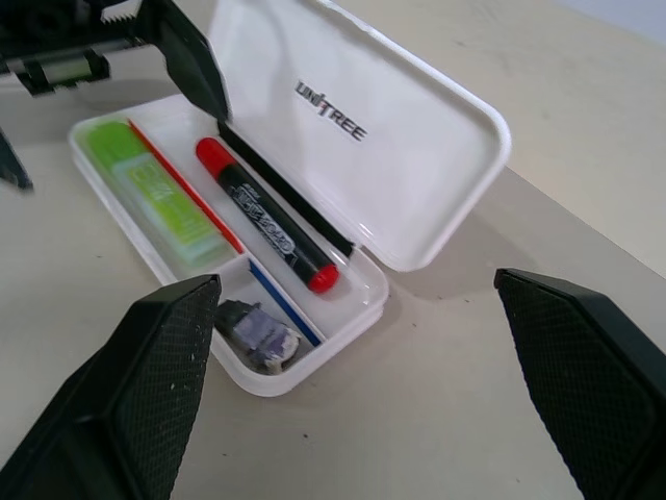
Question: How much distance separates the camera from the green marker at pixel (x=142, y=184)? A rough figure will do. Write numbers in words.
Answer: Twenty-two centimetres.

